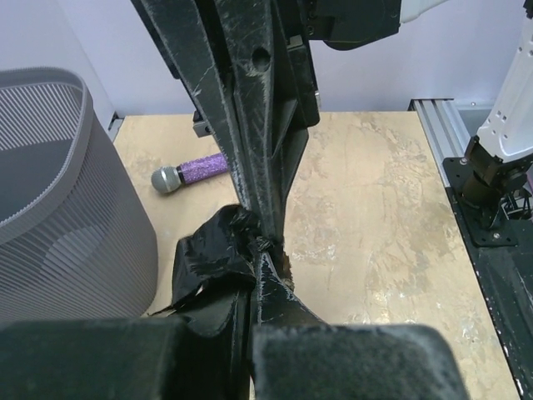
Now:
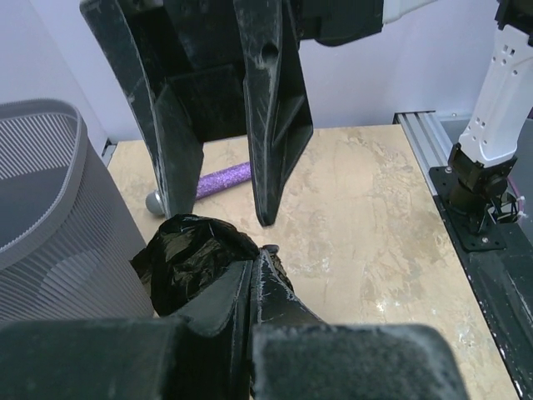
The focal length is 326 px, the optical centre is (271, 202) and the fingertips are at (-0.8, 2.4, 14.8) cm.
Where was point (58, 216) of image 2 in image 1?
[61, 191]
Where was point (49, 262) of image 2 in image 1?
[51, 237]
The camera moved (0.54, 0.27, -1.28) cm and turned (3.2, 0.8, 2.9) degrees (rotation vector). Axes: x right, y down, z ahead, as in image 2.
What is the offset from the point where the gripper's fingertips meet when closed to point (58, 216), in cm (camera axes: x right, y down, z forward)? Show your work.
In image 1: (61, 191)
Lens distortion: small
Corrected for the turn = (61, 191) rotated by (-3.2, -0.8, -2.9) degrees = (55, 220)
Disparity in y = 220 − 216 = 4 px, too small to triangulate
Depth ≈ 28.7 cm
Right of the camera ≈ -19.0 cm
Down from the camera ≈ 1.2 cm
From the fingertips = (right, down, depth) − fingertips = (-19.0, 1.2, 28.7) − (-0.8, 2.4, 14.8) = (-18.2, -1.2, 13.9) cm
Between the fingers? no
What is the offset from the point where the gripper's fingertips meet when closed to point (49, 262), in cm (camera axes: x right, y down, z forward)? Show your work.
In image 1: (51, 237)
Lens distortion: small
Corrected for the turn = (51, 237) rotated by (-3.2, -0.8, -2.9) degrees = (45, 267)
Disparity in y = 267 − 262 = 5 px, too small to triangulate
Depth ≈ 30.0 cm
Right of the camera ≈ -20.8 cm
Down from the camera ≈ 5.5 cm
From the fingertips = (right, down, depth) − fingertips = (-20.8, 5.5, 30.0) − (-0.8, 2.4, 14.8) = (-20.0, 3.1, 15.2) cm
Between the fingers? no
